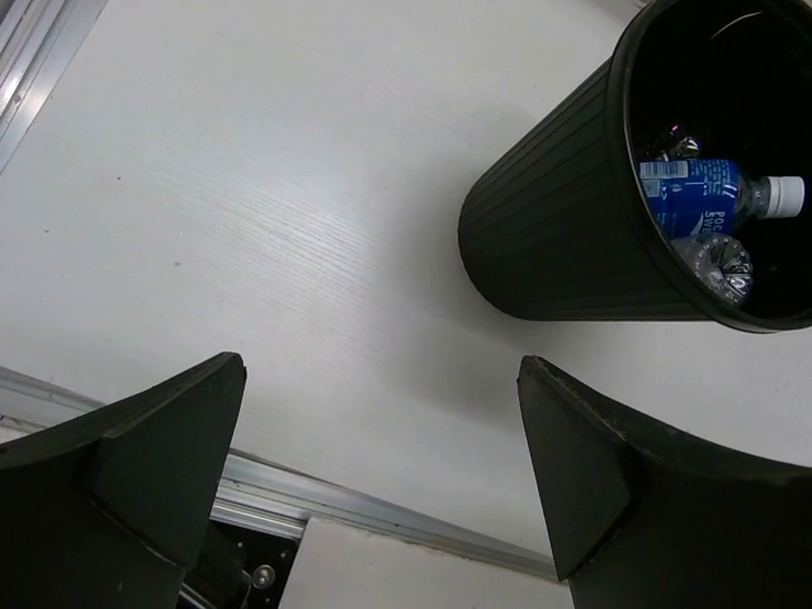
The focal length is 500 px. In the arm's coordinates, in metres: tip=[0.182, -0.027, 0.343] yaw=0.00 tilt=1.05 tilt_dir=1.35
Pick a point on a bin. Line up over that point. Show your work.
Bin: at (562, 241)
Spot straight below the gripper: (264, 368)
Gap right in the picture ≈ 0.184 m
Gap up in the picture ≈ 0.090 m
Picture right, in the arm's axes = (cos(yaw), sin(yaw)) = (cos(0.00), sin(0.00)) = (1.000, 0.000)
Picture up, in the arm's axes = (-sin(yaw), cos(yaw)) = (0.000, 1.000)
Move = gap right * picture right + gap up * picture up = 0.184 * (1.000, 0.000) + 0.090 * (0.000, 1.000) = (0.184, 0.090) m
Target = tip + move = (0.182, -0.027) + (0.184, 0.090) = (0.366, 0.063) m
Length of the move = sqrt(0.184^2 + 0.090^2) = 0.205 m
Already lined up (within 0.02 m)? 0.205 >= 0.02, so no
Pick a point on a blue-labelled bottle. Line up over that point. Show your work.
Blue-labelled bottle: at (698, 196)
Spot straight below the gripper: (264, 368)
Gap right in the picture ≈ 0.283 m
Gap up in the picture ≈ 0.126 m
Picture right, in the arm's axes = (cos(yaw), sin(yaw)) = (cos(0.00), sin(0.00)) = (1.000, 0.000)
Picture up, in the arm's axes = (-sin(yaw), cos(yaw)) = (0.000, 1.000)
Move = gap right * picture right + gap up * picture up = 0.283 * (1.000, 0.000) + 0.126 * (0.000, 1.000) = (0.283, 0.126) m
Target = tip + move = (0.182, -0.027) + (0.283, 0.126) = (0.465, 0.099) m
Length of the move = sqrt(0.283^2 + 0.126^2) = 0.310 m
Already lined up (within 0.02 m)? 0.310 >= 0.02, so no
